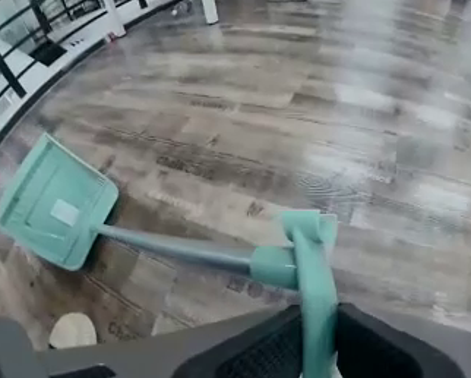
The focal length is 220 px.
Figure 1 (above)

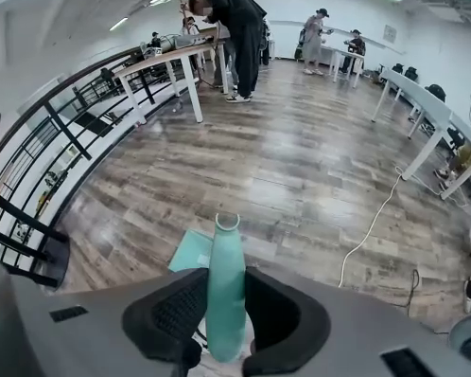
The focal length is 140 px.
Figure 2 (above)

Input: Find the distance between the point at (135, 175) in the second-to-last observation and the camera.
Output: roughly 25.0in
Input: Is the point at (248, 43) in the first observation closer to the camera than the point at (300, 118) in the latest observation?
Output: yes
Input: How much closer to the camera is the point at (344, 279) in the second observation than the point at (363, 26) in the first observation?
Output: 14.0in
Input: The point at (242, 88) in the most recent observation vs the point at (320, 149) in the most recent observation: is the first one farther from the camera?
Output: yes
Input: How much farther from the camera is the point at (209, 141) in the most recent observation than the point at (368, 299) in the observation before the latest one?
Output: 37.0in
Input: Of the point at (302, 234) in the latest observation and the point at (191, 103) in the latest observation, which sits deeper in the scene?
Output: the point at (191, 103) in the latest observation
